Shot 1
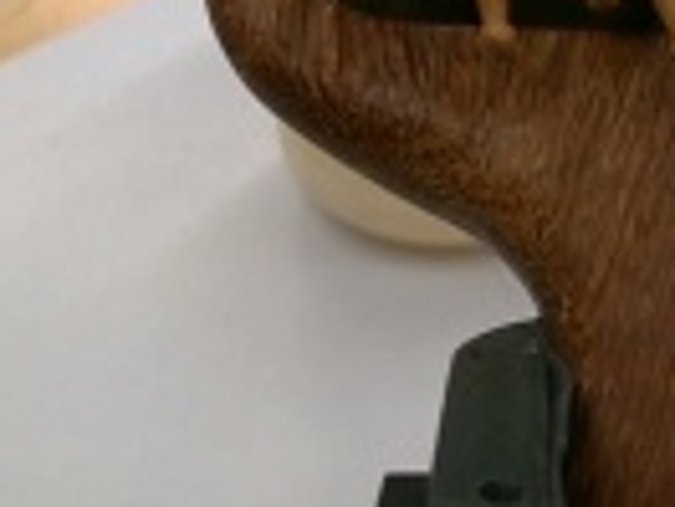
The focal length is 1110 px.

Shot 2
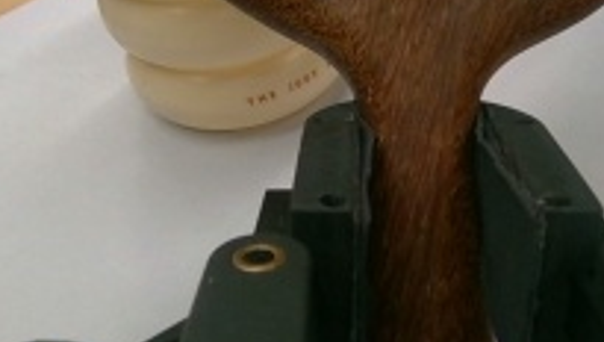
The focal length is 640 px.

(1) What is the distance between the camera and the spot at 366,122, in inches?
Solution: approximately 3.6 in
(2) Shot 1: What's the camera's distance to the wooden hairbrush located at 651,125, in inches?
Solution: approximately 3.4 in
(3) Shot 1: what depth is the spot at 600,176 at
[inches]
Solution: approximately 3.4 in
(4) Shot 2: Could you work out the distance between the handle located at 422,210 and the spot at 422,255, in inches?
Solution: approximately 0.2 in
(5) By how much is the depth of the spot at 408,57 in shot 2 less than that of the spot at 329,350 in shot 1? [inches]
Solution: 7.4 in
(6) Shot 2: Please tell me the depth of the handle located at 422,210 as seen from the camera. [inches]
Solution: approximately 3.4 in
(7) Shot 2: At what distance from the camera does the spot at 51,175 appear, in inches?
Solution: approximately 11.1 in
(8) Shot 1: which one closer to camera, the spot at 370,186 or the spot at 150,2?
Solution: the spot at 370,186
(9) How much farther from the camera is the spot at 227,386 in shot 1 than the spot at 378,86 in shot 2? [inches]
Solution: 7.3 in
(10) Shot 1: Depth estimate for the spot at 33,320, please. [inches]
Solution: approximately 12.2 in
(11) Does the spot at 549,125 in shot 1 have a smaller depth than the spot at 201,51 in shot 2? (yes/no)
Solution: yes
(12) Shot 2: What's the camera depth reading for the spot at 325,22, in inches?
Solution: approximately 3.5 in
